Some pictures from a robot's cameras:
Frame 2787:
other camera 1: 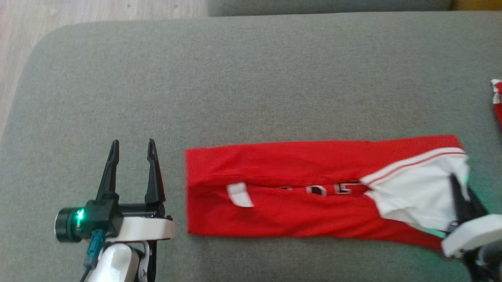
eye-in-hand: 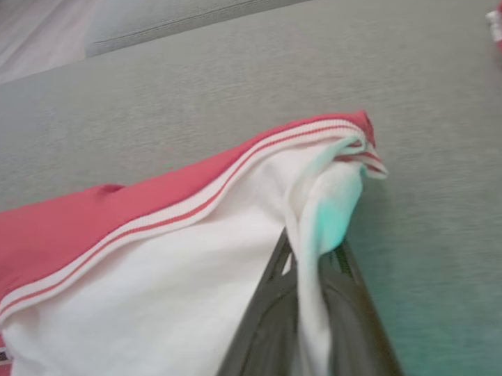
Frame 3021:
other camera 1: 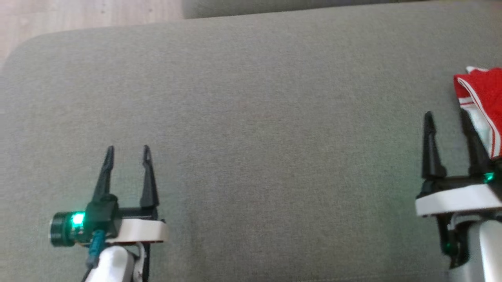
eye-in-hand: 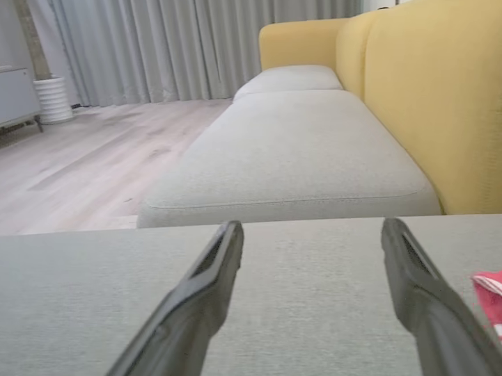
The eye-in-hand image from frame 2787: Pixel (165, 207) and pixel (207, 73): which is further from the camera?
Pixel (207, 73)
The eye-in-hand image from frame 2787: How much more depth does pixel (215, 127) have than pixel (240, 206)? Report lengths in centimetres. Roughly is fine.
Roughly 9 cm
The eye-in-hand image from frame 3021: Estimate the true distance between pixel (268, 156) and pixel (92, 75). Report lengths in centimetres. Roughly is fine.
Roughly 365 cm
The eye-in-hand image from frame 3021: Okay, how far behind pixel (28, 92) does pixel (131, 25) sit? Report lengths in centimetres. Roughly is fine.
Roughly 78 cm
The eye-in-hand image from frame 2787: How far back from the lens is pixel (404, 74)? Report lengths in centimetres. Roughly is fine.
Roughly 21 cm
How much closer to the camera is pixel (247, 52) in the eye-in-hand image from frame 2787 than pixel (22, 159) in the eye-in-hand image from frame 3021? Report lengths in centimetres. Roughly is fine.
199 cm
